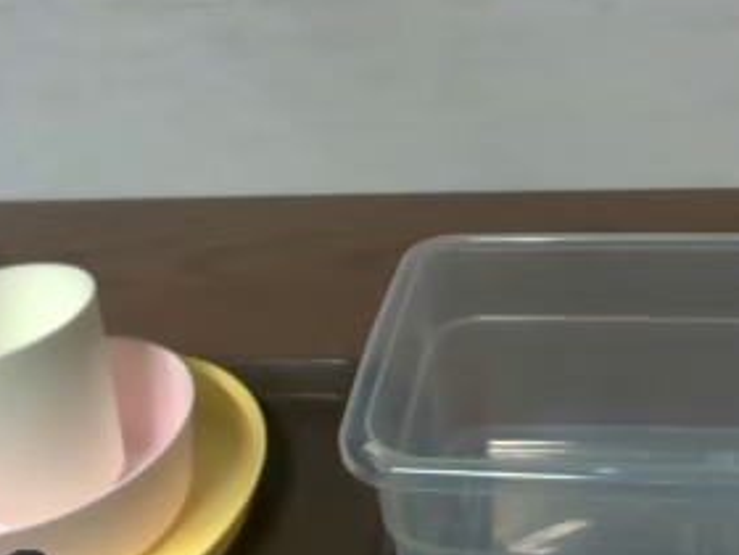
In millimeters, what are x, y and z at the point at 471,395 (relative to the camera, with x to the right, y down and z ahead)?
(46, 52, 377)

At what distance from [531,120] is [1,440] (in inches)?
14.96

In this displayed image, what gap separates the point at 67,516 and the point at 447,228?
325 millimetres

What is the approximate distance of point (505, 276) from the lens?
1.171ft

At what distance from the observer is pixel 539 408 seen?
382 millimetres

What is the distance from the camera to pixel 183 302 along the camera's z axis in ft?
1.693

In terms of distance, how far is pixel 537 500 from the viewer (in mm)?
244

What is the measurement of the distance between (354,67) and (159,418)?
0.984 feet

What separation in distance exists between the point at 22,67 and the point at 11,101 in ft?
0.095

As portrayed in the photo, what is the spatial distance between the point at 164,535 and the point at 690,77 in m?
0.410

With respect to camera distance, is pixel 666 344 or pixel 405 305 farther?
pixel 666 344

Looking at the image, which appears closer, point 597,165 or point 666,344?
point 666,344

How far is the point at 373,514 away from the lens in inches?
13.34

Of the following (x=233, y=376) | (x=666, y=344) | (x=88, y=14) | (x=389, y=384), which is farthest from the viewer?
(x=88, y=14)

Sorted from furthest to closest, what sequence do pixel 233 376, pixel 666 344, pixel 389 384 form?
pixel 233 376, pixel 666 344, pixel 389 384

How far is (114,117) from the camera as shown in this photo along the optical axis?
25.00 inches

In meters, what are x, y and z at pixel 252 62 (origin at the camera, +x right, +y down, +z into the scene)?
(-0.076, -0.143, 0.592)

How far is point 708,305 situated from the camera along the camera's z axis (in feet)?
1.116

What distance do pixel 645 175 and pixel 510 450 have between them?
0.872ft

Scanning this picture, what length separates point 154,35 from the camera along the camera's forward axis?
0.598 meters

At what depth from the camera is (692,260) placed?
0.334 metres

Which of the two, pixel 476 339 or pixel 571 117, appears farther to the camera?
pixel 571 117

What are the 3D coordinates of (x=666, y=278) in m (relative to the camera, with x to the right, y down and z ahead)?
(0.122, 0.000, 0.339)
